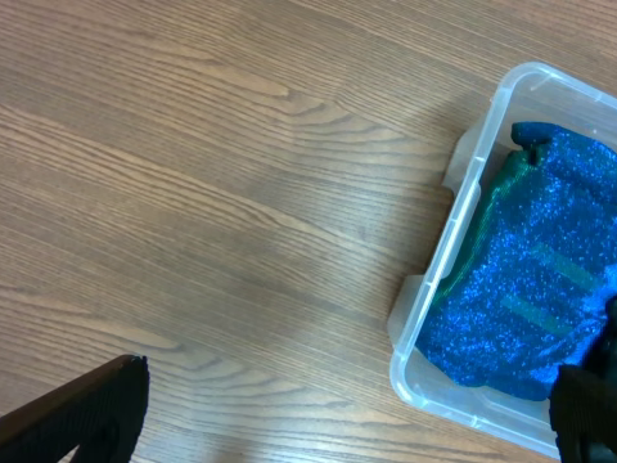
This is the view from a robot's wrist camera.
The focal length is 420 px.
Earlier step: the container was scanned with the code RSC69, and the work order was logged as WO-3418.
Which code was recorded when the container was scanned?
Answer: The code recorded for the container was RSC69.
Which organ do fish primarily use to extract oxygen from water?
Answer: The gills
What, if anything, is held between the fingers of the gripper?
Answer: Nothing is held between the gripper's fingers, which are wide apart.
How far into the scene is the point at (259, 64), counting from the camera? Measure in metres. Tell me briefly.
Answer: Close to 0.439 m.
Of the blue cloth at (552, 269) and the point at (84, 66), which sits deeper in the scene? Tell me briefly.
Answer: Looks like the point at (84, 66).
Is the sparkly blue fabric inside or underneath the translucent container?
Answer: Inside
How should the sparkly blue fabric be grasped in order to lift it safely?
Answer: Pinch a raised fold gently and lift it slowly so that the fabric does not snag or tear.
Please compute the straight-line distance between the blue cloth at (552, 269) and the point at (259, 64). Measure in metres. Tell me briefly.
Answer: I'd say 0.340 m.
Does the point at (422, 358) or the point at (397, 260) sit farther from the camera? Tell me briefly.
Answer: That would be the point at (397, 260).
